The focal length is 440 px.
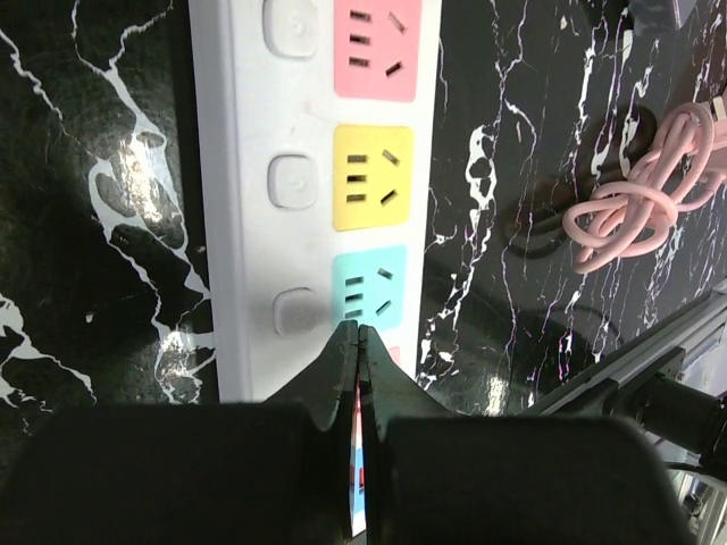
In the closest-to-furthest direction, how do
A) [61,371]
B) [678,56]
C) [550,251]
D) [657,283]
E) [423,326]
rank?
[61,371] < [423,326] < [550,251] < [678,56] < [657,283]

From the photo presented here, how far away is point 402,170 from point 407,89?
0.027 meters

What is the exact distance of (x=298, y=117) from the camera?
0.126 m

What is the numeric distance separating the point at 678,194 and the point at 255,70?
311 millimetres

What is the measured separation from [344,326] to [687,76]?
0.393m

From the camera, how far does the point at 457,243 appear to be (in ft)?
0.764

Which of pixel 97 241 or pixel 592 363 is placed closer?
pixel 97 241

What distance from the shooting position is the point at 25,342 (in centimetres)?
12.6

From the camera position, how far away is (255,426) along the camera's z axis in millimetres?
40

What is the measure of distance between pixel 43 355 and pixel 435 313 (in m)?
0.171

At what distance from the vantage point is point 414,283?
177mm

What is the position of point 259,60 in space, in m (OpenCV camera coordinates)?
(-0.028, -0.057, 0.116)

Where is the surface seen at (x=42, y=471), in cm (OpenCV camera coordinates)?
(-2.3, 1.4, 3.1)

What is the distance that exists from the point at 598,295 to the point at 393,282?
263mm

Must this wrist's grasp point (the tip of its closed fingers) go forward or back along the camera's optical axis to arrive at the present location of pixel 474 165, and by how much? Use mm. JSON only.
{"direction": "forward", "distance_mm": 76}

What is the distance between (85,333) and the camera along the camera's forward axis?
0.443 feet

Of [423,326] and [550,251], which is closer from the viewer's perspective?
[423,326]

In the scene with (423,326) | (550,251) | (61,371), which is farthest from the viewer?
(550,251)

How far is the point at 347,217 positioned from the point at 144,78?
7.2 centimetres

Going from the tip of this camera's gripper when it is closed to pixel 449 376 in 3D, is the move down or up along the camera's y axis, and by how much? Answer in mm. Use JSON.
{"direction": "down", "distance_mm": 39}

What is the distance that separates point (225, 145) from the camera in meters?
0.120

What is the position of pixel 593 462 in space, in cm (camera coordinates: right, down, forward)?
(1.7, 1.4, 3.2)

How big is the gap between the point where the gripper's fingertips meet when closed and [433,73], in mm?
94

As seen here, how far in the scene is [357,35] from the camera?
0.131 meters

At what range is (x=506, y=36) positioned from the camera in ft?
0.707

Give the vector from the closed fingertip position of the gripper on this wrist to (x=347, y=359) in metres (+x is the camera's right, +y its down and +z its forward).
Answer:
(-0.003, 0.001, -0.039)
